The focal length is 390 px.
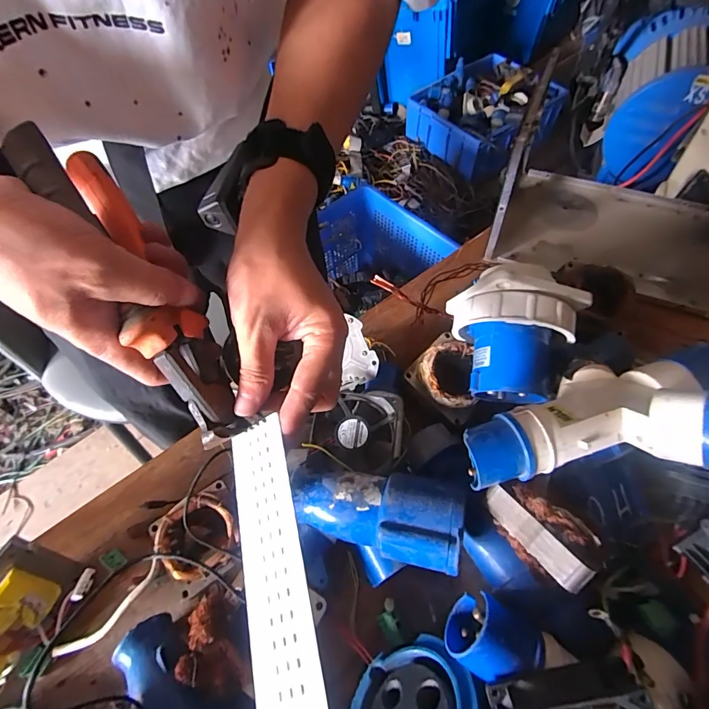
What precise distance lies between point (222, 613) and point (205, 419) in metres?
0.198

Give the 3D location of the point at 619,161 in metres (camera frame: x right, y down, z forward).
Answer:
(0.906, -0.660, 1.336)

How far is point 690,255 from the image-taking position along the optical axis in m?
0.548

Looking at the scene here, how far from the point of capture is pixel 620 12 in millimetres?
1200

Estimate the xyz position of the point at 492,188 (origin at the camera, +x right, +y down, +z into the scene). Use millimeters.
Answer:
(566, -683, 1609)

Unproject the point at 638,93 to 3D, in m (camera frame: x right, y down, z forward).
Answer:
(0.895, -0.821, 1.229)

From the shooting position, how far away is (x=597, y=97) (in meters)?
1.404

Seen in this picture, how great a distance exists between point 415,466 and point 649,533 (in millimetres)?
187

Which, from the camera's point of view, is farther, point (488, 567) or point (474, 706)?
point (488, 567)

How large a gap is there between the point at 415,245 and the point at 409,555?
987mm

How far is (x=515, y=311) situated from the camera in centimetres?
33.2

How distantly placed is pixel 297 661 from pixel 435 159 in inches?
71.08

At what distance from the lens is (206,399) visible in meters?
0.228

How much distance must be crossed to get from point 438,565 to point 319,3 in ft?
1.302

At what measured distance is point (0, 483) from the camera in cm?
116.6

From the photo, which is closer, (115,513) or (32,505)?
(115,513)

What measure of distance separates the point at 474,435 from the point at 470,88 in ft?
6.097

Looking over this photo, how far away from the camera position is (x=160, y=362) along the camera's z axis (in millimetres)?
220

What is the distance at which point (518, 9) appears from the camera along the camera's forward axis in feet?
6.272

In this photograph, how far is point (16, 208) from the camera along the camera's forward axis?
171mm

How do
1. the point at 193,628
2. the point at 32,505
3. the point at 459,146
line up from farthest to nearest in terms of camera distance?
1. the point at 459,146
2. the point at 32,505
3. the point at 193,628

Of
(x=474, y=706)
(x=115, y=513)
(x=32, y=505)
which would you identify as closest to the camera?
(x=474, y=706)
